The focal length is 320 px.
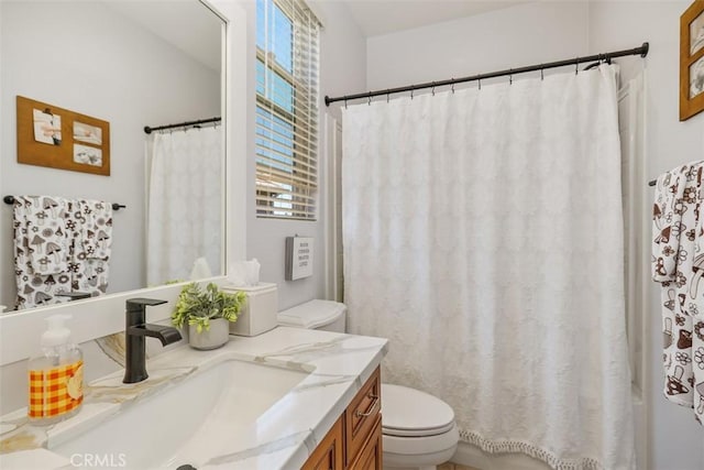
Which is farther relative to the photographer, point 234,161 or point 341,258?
point 341,258

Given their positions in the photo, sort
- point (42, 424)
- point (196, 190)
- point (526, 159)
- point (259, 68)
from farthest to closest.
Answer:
point (526, 159) → point (259, 68) → point (196, 190) → point (42, 424)

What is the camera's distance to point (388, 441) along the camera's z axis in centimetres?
125

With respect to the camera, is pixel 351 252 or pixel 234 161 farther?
pixel 351 252

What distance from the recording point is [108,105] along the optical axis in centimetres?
77

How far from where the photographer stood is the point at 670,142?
1.25 metres

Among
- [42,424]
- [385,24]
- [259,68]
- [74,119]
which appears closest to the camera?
[42,424]

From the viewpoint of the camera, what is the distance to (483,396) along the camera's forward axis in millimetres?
1631

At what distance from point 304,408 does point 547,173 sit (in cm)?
152

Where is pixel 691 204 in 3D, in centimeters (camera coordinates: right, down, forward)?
(95, -9, 90)

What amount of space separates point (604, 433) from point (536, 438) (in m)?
0.29

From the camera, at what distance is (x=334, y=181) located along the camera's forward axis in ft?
6.64

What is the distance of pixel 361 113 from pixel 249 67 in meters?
0.76

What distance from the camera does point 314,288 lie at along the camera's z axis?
1.81 m

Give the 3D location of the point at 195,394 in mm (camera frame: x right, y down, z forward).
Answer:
(-377, 383, 772)

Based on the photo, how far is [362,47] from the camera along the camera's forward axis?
2.56m

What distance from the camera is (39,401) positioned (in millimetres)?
546

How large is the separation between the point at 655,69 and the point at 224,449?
1961mm

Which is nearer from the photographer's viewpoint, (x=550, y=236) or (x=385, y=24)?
(x=550, y=236)

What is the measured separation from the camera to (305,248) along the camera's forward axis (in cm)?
164

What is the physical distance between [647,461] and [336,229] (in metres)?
1.86

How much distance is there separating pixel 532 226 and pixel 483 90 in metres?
0.73

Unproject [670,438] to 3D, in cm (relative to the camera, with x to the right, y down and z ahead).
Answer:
(127, 81, 128)
